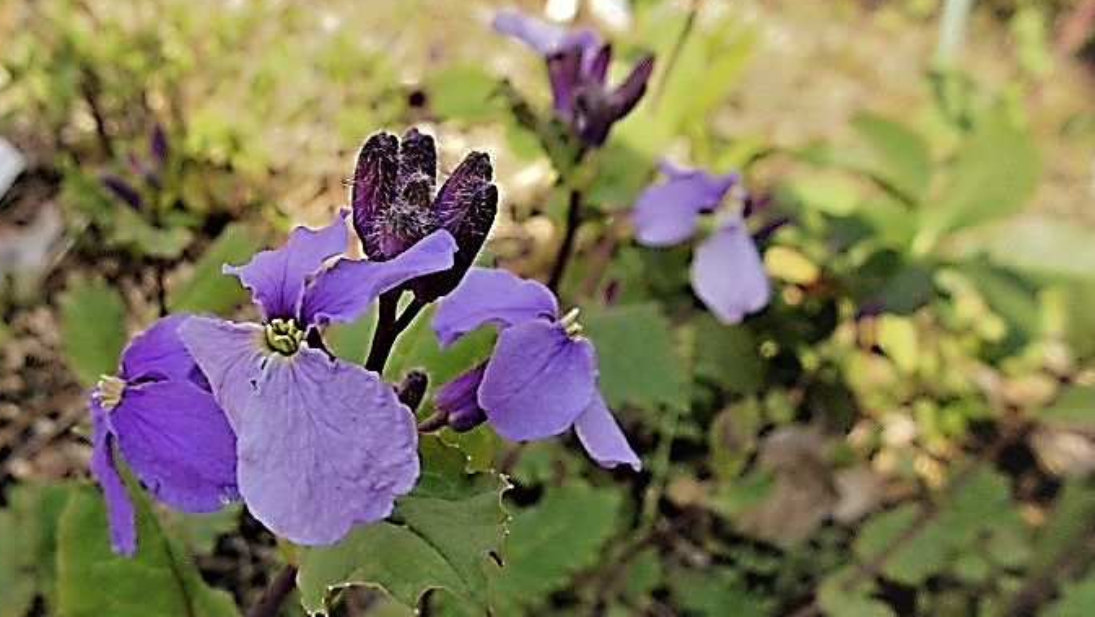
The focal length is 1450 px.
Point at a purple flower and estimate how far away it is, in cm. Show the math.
Position in the image: (311, 393)
Opposite edges: (311, 542), (314, 230)
Apparent span = sqrt((314 - 311)^2 + (542 - 230)^2) = 312 px
Actual span ≈ 3.0 cm
Depth = focal length * actual span / apparent span = 1450 * 3.0 / 312 = 13.9 cm
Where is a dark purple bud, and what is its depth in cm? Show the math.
Position in the image: (462, 222)
Opposite edges: (436, 298), (484, 153)
Apparent span = sqrt((484 - 436)^2 + (298 - 153)^2) = 153 px
Actual span ≈ 1.6 cm
Depth = focal length * actual span / apparent span = 1450 * 1.6 / 153 = 15.2 cm
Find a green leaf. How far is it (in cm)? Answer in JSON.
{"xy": [148, 612], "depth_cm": 18.3}
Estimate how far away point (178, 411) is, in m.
0.156
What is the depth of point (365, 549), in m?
0.150
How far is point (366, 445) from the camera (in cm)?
13.9
